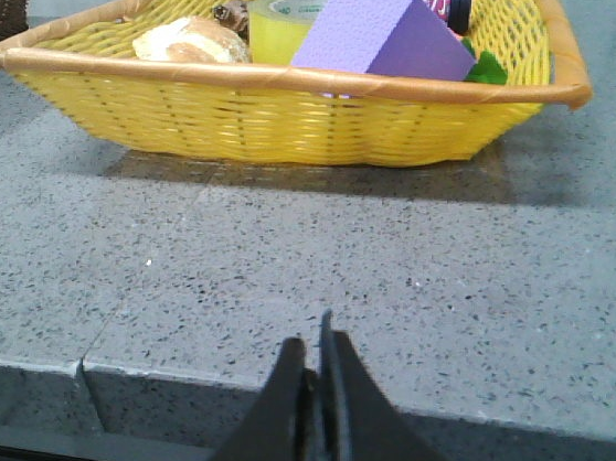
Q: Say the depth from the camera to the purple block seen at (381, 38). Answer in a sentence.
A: Measured from the camera, the purple block seen at (381, 38) is 25.3 centimeters away.
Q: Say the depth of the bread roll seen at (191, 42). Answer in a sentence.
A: Measured from the camera, the bread roll seen at (191, 42) is 32.8 centimeters away.
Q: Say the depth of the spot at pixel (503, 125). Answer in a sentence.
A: Measured from the camera, the spot at pixel (503, 125) is 25.6 centimeters away.
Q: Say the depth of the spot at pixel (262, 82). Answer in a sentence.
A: Measured from the camera, the spot at pixel (262, 82) is 24.3 centimeters away.
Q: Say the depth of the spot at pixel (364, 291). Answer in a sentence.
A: Measured from the camera, the spot at pixel (364, 291) is 21.7 centimeters away.
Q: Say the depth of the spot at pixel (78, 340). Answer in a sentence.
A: Measured from the camera, the spot at pixel (78, 340) is 19.9 centimeters away.
